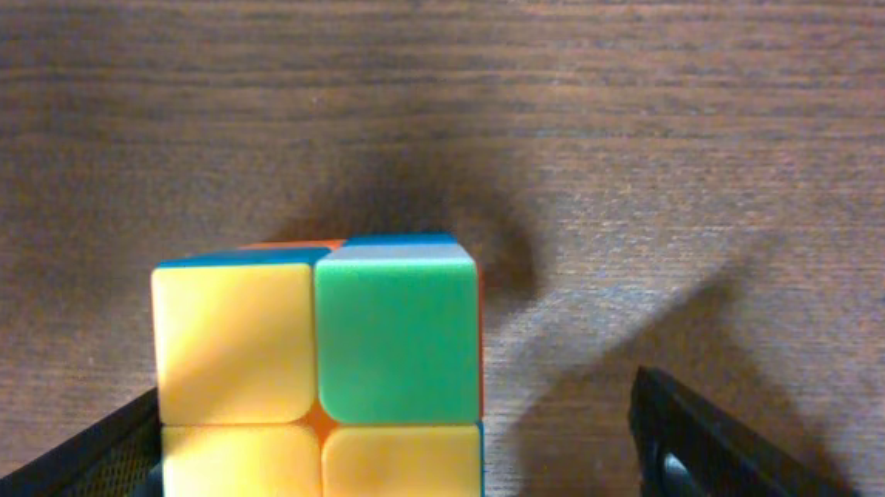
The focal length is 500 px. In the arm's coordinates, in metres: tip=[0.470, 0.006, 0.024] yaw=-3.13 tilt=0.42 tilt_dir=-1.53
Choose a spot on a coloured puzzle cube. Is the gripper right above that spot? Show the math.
Coloured puzzle cube: at (317, 334)
Going straight down, the gripper lands at: (402, 401)
Offset right in the image ≈ -0.013 m
Offset up in the image ≈ 0.017 m
Image right, in the arm's axes = (cos(yaw), sin(yaw)) = (cos(-3.13), sin(-3.13)) = (-1.000, -0.012)
Image up, in the arm's axes = (-sin(yaw), cos(yaw)) = (0.012, -1.000)
Move = offset right × image right + offset up × image up = -0.013 × (-1.000, -0.012) + 0.017 × (0.012, -1.000) = (0.013, -0.017) m
Goal = tip + move = (0.470, 0.006) + (0.013, -0.017) = (0.483, -0.011) m
Distance to move = √(0.013² + (-0.017)²) = 0.021 m
Lined up (within 0.02 m)? 0.021 ≥ 0.02, so no
